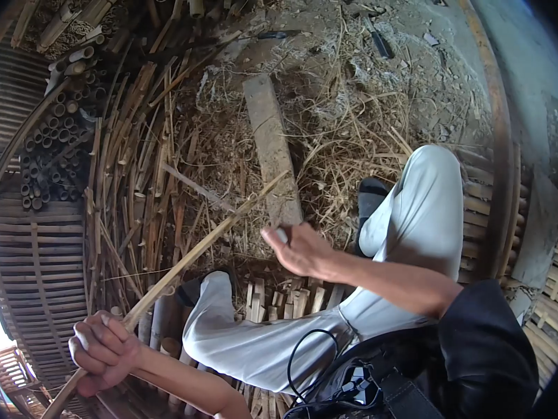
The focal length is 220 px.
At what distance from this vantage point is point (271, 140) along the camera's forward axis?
28.10 inches

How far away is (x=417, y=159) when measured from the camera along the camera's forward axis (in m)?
0.331

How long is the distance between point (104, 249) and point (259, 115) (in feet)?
3.312

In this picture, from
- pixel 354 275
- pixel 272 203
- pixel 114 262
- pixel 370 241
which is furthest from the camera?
pixel 114 262

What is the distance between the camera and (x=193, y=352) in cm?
40.8

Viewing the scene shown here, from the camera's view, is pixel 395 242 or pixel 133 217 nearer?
pixel 395 242

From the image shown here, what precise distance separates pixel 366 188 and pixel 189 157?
28.39 inches

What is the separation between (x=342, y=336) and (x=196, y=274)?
30.14 inches

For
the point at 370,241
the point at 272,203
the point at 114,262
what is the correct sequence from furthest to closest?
1. the point at 114,262
2. the point at 272,203
3. the point at 370,241

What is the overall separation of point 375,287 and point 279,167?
0.512 meters

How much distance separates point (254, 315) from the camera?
2.464ft

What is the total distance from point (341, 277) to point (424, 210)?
188 mm

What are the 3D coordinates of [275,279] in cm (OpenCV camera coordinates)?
(-1.3, 28.1, 83.5)

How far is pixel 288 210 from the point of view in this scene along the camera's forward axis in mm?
720

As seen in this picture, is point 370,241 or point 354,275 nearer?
point 354,275

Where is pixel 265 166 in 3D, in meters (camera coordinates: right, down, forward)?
(-0.046, -0.149, 0.731)

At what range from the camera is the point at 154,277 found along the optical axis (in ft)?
3.209

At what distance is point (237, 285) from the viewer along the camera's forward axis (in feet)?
2.911

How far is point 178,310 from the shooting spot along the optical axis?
0.795 m

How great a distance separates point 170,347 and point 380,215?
3.449 ft

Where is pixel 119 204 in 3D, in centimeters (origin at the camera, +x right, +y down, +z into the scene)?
(-83.5, -2.8, 90.3)

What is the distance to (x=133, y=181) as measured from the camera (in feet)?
2.822
